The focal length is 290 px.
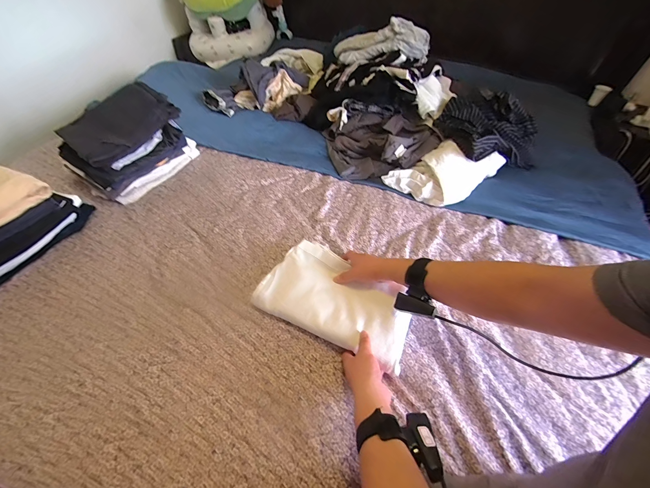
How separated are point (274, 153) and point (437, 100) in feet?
1.764

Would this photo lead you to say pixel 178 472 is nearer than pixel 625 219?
Yes

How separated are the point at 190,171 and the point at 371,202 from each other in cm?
53.3

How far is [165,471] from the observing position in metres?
0.419

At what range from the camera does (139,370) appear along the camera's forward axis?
1.632 feet

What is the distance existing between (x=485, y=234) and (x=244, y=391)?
26.08 inches

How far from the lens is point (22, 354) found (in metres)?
0.494

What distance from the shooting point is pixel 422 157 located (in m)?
0.821

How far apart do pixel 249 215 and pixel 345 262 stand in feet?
0.947

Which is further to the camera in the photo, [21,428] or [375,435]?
[21,428]

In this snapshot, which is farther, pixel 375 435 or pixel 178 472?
pixel 178 472

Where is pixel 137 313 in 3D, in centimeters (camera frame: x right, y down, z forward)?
(-36.4, 13.5, 56.0)

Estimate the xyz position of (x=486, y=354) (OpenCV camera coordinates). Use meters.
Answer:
(0.306, 0.209, 0.545)

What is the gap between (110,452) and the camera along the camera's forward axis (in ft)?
1.387

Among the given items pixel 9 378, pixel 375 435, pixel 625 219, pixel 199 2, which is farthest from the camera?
pixel 199 2

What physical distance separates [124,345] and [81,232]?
33.9 centimetres

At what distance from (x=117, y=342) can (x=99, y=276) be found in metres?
0.162

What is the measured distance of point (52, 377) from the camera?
1.561 ft

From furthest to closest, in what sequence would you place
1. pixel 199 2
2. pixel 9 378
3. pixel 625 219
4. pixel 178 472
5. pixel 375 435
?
pixel 199 2
pixel 625 219
pixel 9 378
pixel 178 472
pixel 375 435

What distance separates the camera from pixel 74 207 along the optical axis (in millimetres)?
683

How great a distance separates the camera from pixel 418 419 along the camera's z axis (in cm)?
38.8

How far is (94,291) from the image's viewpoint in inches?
22.74

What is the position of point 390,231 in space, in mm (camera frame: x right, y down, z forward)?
(168, -32, 736)
